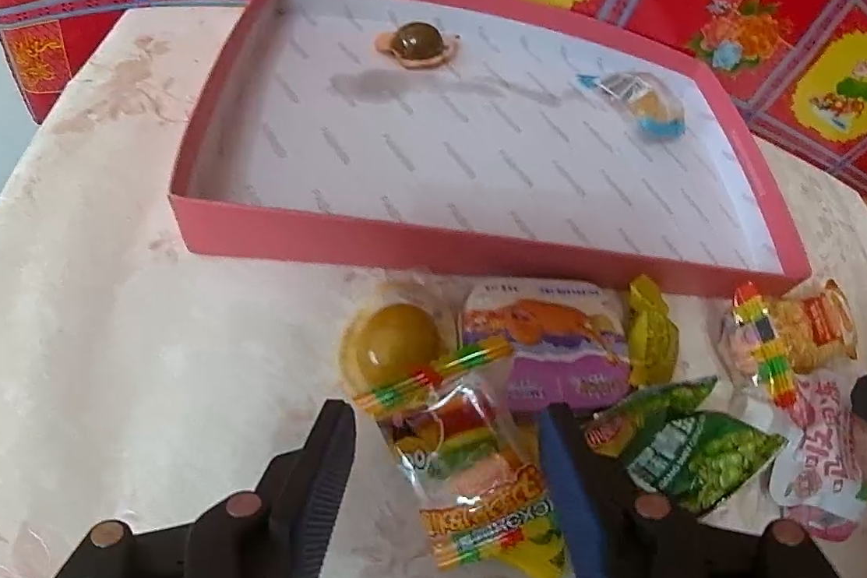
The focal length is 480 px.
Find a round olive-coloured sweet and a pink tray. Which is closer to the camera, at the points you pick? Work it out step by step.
Round olive-coloured sweet: at (400, 336), depth ≈ 14.5 cm
Pink tray: at (317, 150), depth ≈ 18.9 cm
Comparison: 14.5 < 18.9
Answer: round olive-coloured sweet
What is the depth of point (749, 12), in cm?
22.9
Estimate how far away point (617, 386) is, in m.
0.154
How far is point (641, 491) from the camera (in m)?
0.078
